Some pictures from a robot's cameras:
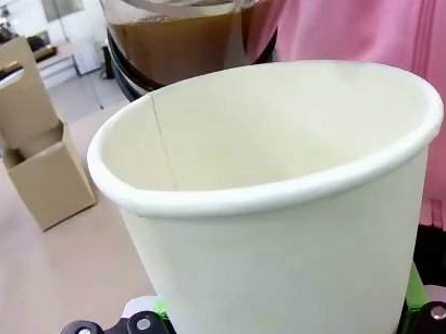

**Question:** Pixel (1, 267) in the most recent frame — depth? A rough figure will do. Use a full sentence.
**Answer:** The distance between the lens and pixel (1, 267) in the most recent frame is 421 mm.

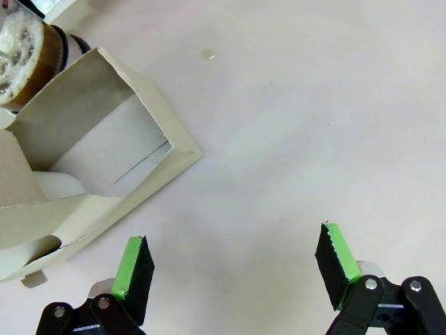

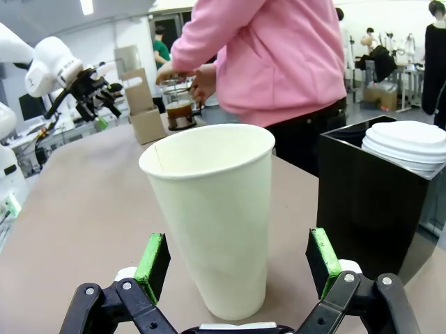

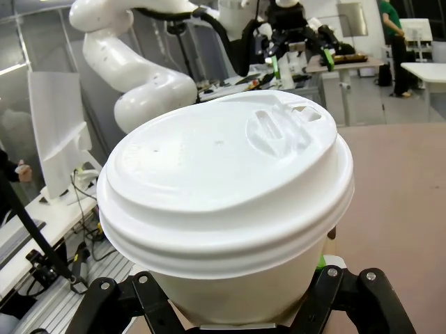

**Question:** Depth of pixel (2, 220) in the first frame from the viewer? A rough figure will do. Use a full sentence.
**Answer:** From where the picture was taken, pixel (2, 220) in the first frame is about 522 mm away.

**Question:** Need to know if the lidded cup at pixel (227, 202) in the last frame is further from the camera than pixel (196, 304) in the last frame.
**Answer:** Nope

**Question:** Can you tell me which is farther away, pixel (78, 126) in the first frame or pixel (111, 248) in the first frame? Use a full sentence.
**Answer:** Ranking pixel (78, 126) in the first frame and pixel (111, 248) in the first frame by depth, the farther comes out as pixel (78, 126) in the first frame.

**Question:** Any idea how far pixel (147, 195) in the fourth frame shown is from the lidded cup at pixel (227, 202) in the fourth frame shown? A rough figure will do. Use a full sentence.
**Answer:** The Euclidean distance from pixel (147, 195) in the fourth frame shown to the lidded cup at pixel (227, 202) in the fourth frame shown measures 22 mm.

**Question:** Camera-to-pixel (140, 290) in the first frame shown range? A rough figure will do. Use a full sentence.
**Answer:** The camera sees pixel (140, 290) in the first frame shown at a depth of 335 mm.

